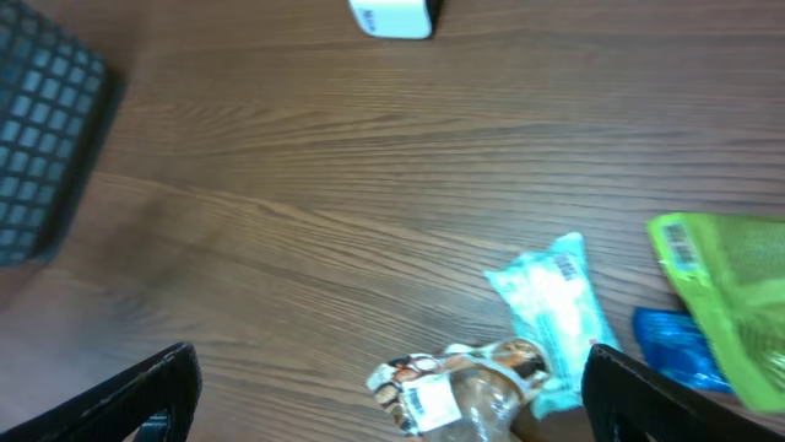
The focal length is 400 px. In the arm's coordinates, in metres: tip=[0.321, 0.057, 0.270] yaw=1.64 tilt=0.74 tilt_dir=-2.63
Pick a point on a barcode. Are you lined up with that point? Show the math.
Barcode: at (562, 259)
Going straight down, the gripper lands at: (505, 326)
Error right in the picture ≈ 0.051 m
Error up in the picture ≈ 0.054 m
Picture right, in the arm's axes = (cos(yaw), sin(yaw)) = (cos(1.64), sin(1.64)) = (-0.069, 0.998)
Picture up, in the arm's axes = (-sin(yaw), cos(yaw)) = (-0.998, -0.069)
Move = error right × picture right + error up × picture up = 0.051 × (-0.069, 0.998) + 0.054 × (-0.998, -0.069) = (-0.057, 0.047) m
Target = tip + move = (0.321, 0.057) + (-0.057, 0.047) = (0.264, 0.104) m
Length of the move = √((-0.057)² + 0.047²) = 0.074 m
Lined up (within 0.02 m)? 0.074 ≥ 0.02, so no
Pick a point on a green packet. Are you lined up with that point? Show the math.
Green packet: at (720, 251)
Going straight down, the gripper lands at: (505, 326)
Error right in the picture ≈ 0.155 m
Error up in the picture ≈ 0.055 m
Picture right, in the arm's axes = (cos(yaw), sin(yaw)) = (cos(1.64), sin(1.64)) = (-0.069, 0.998)
Picture up, in the arm's axes = (-sin(yaw), cos(yaw)) = (-0.998, -0.069)
Move = error right × picture right + error up × picture up = 0.155 × (-0.069, 0.998) + 0.055 × (-0.998, -0.069) = (-0.066, 0.151) m
Target = tip + move = (0.321, 0.057) + (-0.066, 0.151) = (0.255, 0.208) m
Length of the move = √((-0.066)² + 0.151²) = 0.165 m
Lined up (within 0.02 m)? 0.165 ≥ 0.02, so no
